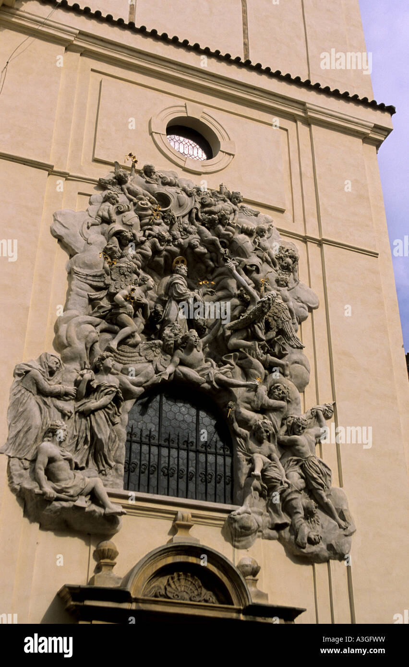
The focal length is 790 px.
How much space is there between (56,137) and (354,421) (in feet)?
18.5

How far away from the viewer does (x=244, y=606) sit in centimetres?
844

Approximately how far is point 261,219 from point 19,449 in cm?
522

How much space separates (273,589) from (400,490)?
7.40 ft

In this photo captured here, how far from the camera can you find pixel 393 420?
1083cm

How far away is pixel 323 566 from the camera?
31.0 feet

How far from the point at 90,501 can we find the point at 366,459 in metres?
3.83

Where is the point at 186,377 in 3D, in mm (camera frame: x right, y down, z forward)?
(-224, 553, 9875)

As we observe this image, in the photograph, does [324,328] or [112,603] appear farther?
[324,328]

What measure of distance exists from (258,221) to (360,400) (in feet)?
9.88

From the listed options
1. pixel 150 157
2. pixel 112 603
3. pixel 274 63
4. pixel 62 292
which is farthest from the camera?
pixel 274 63

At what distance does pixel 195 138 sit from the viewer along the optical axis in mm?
12656

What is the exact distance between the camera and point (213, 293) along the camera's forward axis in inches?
428

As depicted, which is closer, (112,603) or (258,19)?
(112,603)

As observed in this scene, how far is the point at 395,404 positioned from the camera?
432 inches

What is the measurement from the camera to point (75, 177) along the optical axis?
10.8 m

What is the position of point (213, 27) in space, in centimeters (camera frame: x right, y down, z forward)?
(16, -540, 1398)

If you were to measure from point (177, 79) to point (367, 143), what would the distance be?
357 centimetres

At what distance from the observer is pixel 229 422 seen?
1000cm

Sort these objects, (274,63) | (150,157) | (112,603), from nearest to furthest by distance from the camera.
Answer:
1. (112,603)
2. (150,157)
3. (274,63)

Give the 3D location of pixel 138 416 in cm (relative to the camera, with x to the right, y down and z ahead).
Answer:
(-80, 102, 973)

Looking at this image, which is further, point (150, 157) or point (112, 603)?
point (150, 157)

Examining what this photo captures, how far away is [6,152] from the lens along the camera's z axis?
10.3m
